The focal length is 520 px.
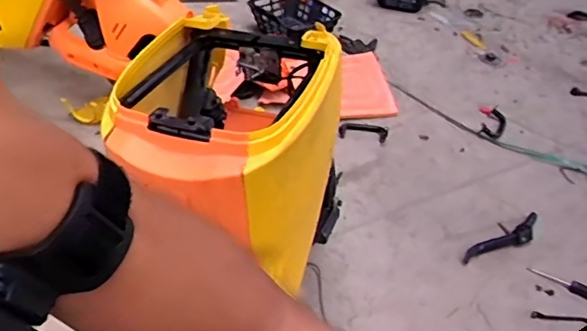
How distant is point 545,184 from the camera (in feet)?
4.765

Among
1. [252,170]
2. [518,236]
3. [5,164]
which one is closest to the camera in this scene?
[5,164]

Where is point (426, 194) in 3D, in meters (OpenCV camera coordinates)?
(0.381, 0.084, 1.494)

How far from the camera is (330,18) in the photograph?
2.367 m

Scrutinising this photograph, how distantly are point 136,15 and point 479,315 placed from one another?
45.60 inches

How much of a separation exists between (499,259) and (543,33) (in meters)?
1.611

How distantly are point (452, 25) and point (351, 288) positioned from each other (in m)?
1.889

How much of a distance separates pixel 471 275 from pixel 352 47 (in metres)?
1.281

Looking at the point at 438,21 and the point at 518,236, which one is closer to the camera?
the point at 518,236

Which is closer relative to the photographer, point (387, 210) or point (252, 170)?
point (252, 170)

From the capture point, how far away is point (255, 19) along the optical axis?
2.265m

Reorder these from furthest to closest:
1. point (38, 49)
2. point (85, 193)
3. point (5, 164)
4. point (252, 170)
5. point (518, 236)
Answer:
point (38, 49) > point (518, 236) > point (252, 170) > point (85, 193) > point (5, 164)

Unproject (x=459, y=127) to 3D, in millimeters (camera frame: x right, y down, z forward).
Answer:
(570, -132, 1798)

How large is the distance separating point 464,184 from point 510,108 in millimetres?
551

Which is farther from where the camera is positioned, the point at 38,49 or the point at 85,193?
the point at 38,49

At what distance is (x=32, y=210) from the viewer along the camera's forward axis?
18.2cm

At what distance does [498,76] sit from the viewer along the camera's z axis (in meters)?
2.134

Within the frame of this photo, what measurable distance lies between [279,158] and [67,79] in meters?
1.427

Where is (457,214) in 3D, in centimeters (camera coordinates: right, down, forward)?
(44.8, 13.4, 142.8)

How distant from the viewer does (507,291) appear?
1.232 meters

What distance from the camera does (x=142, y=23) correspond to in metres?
1.445

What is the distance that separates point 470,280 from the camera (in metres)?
1.245

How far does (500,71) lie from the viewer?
85.51 inches
